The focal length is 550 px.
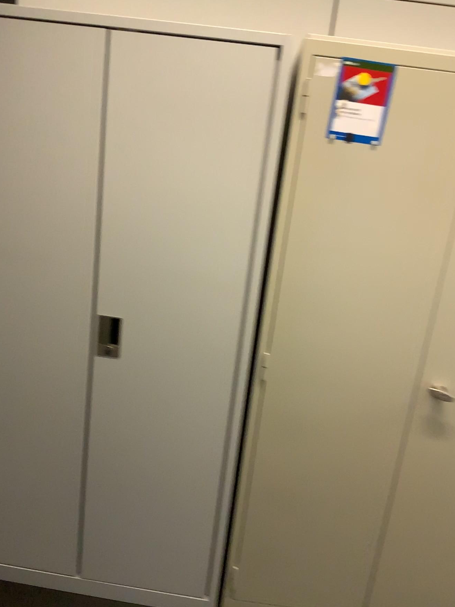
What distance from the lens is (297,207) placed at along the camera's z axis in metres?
1.58

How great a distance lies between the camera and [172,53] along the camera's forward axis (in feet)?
4.85

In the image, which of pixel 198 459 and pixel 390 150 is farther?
pixel 198 459

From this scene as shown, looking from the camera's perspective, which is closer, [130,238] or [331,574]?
[130,238]

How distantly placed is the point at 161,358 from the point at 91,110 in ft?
2.47

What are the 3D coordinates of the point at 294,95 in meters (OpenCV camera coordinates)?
(0.18, -0.56, 1.49)

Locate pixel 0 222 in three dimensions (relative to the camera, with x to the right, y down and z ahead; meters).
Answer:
(-0.68, -0.24, 1.66)

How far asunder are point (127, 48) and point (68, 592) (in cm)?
182

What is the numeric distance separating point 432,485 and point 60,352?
126cm

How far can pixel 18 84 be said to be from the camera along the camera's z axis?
5.08ft

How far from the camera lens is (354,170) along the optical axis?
1.55 metres

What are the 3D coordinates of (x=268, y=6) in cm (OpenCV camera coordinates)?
(14, -103, 192)

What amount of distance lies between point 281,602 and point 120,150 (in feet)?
5.31

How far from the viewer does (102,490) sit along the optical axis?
1.88 metres

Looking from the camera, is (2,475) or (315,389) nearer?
(315,389)

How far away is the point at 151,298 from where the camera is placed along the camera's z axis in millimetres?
1675

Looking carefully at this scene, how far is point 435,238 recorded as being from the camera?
158 centimetres

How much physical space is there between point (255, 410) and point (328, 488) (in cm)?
36

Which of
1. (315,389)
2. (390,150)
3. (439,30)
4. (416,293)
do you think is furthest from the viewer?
(439,30)

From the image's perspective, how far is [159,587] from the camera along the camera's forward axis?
6.43ft

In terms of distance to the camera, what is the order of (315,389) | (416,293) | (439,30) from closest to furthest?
(416,293) < (315,389) < (439,30)

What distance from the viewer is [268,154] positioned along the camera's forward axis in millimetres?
1525

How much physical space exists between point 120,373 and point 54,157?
0.68 m
